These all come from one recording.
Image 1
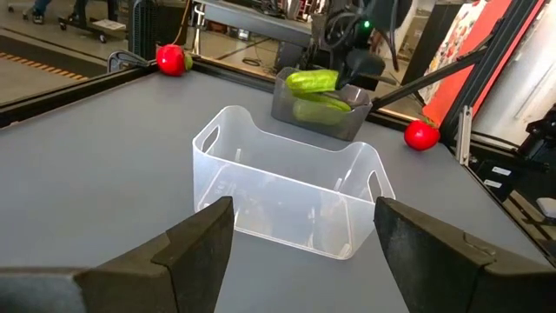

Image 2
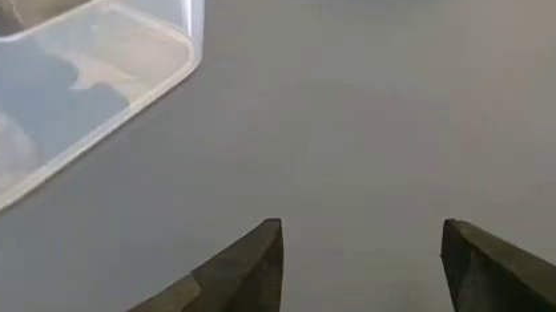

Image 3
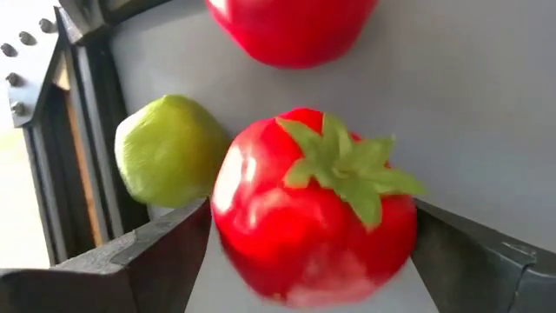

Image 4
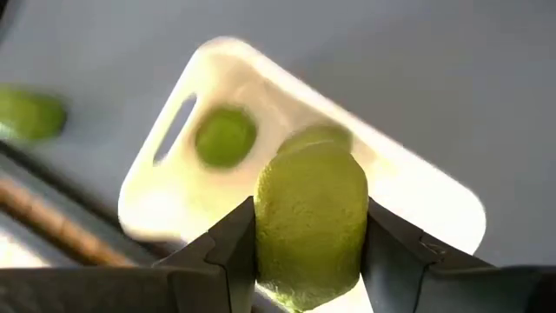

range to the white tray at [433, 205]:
23.7 cm.
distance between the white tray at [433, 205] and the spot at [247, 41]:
21.2 cm.
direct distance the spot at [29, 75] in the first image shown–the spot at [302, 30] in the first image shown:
275.9 cm.
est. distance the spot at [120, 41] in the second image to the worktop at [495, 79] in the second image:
18.1 cm.
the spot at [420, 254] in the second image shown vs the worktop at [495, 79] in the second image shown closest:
The spot at [420, 254] in the second image shown.
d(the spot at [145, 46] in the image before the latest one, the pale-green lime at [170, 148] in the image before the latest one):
8.9 cm.
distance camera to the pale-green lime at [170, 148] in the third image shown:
11.6 cm.
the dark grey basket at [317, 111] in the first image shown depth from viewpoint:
54.8 cm.
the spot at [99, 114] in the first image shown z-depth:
42.7 cm.
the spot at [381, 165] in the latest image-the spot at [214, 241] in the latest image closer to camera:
The spot at [214, 241] in the latest image.
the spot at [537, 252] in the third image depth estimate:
6.3 cm.
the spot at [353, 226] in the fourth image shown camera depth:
8.2 cm.
